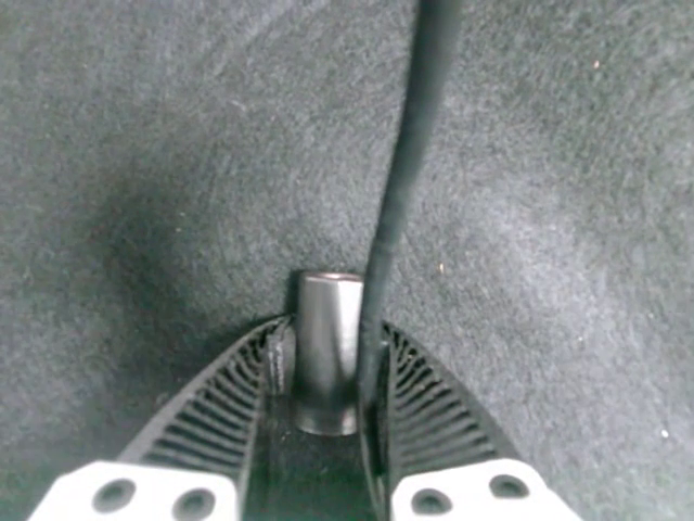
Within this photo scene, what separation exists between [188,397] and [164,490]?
0.069 ft

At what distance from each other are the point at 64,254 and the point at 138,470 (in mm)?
85

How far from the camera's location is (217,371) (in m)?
0.097

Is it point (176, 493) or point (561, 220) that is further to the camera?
point (561, 220)

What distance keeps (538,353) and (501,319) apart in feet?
0.035

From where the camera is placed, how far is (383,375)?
0.107 meters

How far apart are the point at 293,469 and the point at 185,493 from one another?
0.170ft

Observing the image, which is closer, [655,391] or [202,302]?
[655,391]

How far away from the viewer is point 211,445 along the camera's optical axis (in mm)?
82

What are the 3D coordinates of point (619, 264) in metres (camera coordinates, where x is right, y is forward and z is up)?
(0.057, 0.107, -0.001)

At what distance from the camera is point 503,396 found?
0.111 meters

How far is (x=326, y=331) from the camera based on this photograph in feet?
0.355

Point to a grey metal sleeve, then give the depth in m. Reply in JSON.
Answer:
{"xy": [328, 341], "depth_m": 0.108}

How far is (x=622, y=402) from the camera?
10.6 cm

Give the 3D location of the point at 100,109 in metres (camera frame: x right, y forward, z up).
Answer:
(-0.071, 0.134, 0.041)

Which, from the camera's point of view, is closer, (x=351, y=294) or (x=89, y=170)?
(x=351, y=294)

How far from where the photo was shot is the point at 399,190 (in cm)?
11.7

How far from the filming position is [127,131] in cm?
13.2
